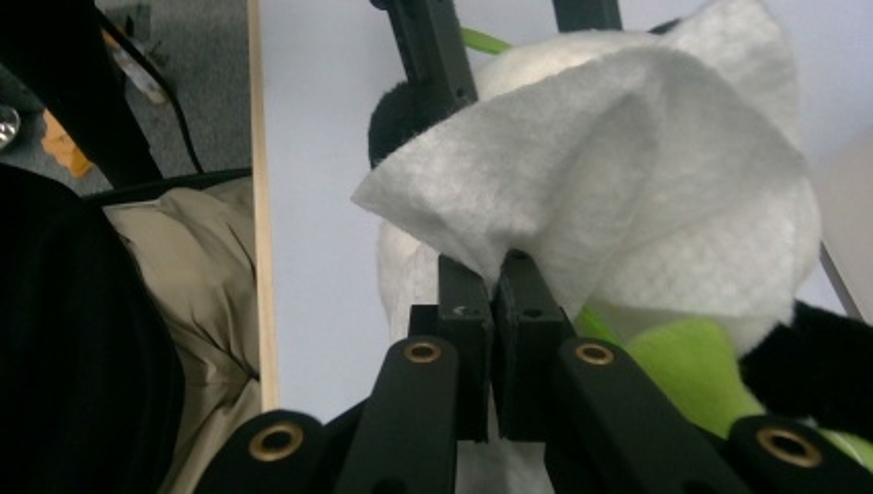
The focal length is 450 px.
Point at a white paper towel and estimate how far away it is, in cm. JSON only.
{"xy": [620, 167], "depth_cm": 11.0}
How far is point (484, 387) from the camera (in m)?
0.080
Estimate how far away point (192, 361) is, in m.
0.339
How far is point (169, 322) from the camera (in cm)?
33.5
